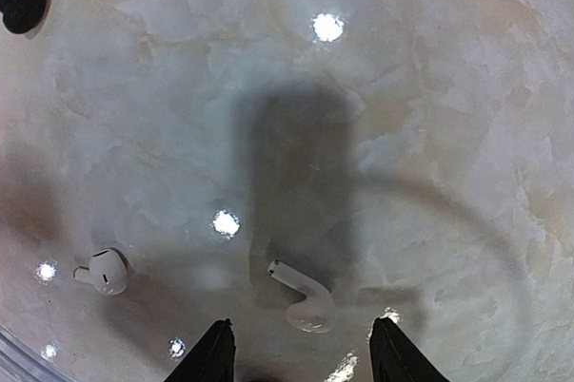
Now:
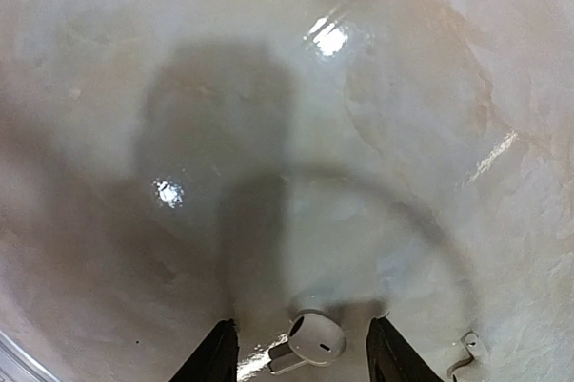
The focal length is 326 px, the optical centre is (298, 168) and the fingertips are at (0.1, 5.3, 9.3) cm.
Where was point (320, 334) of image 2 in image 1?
[109, 269]
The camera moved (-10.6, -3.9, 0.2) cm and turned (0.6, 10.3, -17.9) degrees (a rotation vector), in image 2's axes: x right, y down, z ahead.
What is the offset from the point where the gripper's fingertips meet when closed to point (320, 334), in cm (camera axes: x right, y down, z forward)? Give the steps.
Same point in image 1: (109, 269)
Lens distortion: too large to triangulate
Estimated depth ~ 9.1 cm
Right of the camera ~ 0.7 cm
Down from the camera ~ 5.1 cm
From the fingertips = (right, down, depth) - fingertips = (0.7, 5.1, 9.1) - (0.1, 5.3, 9.3) = (0.6, -0.2, -0.2) cm
Would closing now pinch that exact spot? yes
